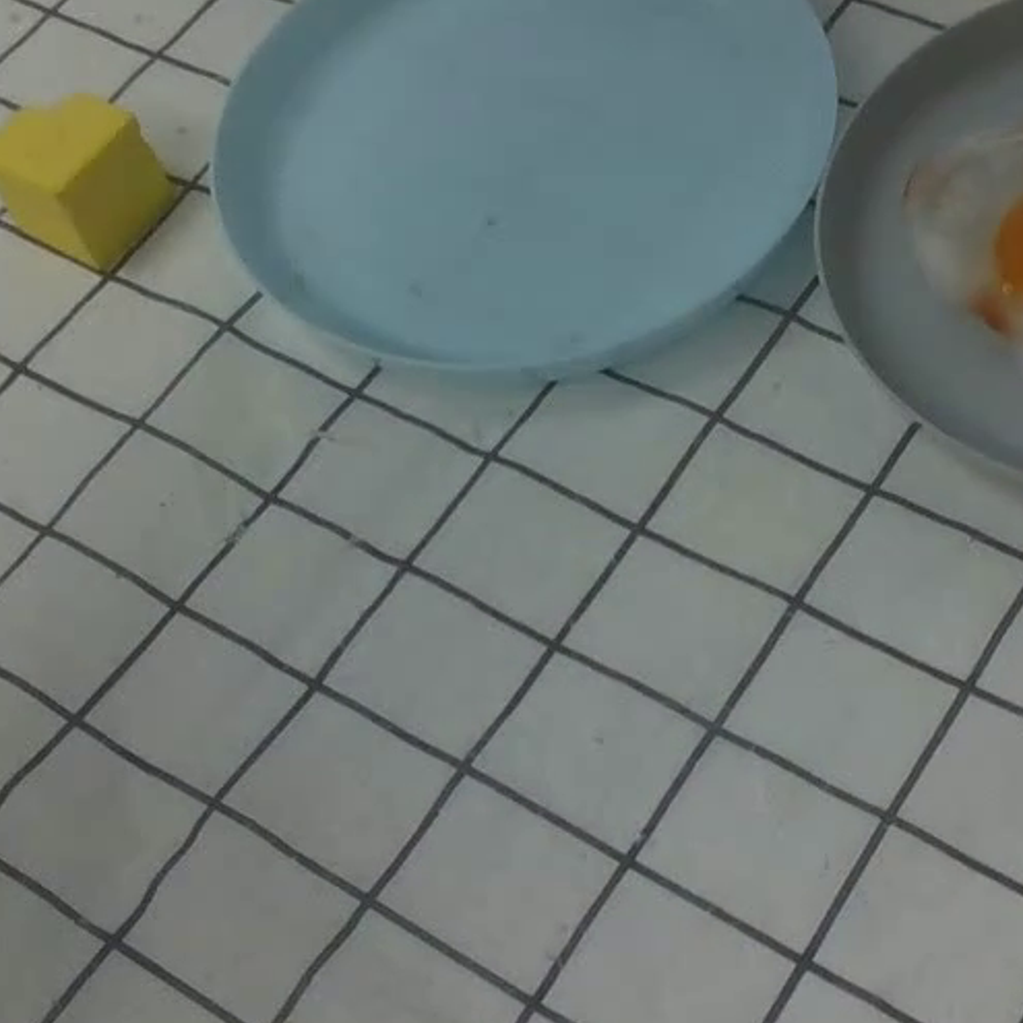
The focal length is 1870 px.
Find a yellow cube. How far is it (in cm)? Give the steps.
Position in the image: (69, 162)
Edge pixels: (15, 112), (139, 236)
Apparent span = √((139 - 15)² + (236 - 112)²) = 175 px
True span ≈ 5.0 cm
Depth = focal length × true span / apparent span = 1870 × 5.0 / 175 = 53.4 cm
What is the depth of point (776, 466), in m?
0.497
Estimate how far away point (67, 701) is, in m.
0.488
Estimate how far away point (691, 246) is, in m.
0.536
